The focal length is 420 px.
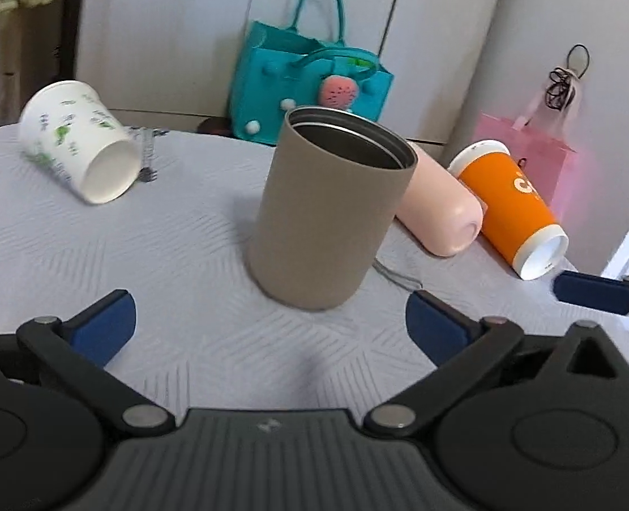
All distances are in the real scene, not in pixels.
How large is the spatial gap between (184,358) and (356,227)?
0.357 ft

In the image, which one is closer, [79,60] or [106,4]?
[106,4]

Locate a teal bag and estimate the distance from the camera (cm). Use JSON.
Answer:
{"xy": [307, 84], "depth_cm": 72.9}

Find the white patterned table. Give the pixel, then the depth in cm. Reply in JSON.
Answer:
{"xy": [34, 254], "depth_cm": 21.0}

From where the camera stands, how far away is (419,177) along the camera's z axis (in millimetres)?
346

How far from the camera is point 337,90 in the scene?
0.73 m

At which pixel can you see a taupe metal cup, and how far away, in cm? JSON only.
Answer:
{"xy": [326, 208], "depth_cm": 20.8}

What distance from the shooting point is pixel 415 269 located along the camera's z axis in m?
0.32

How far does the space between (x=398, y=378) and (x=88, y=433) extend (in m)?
0.20

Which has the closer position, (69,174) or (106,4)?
(69,174)

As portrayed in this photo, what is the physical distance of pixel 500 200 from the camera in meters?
0.38

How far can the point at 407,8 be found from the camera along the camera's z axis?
2.960 ft

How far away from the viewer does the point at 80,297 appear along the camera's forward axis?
0.664 ft

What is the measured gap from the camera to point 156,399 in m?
0.17

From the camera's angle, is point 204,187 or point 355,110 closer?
point 204,187

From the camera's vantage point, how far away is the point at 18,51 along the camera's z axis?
730 millimetres

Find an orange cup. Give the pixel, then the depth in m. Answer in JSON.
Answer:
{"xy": [510, 208], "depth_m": 0.367}

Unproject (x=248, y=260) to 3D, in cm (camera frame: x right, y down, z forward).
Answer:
(-4.3, 0.4, 27.3)

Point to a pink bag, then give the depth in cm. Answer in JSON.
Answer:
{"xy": [527, 151], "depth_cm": 89.7}

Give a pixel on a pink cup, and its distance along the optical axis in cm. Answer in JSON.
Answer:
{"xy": [440, 208], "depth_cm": 32.6}

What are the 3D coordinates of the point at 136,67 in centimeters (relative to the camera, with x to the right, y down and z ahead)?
(-36.6, -38.6, 76.0)

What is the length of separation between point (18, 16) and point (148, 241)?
33.39 inches

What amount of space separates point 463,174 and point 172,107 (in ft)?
2.24
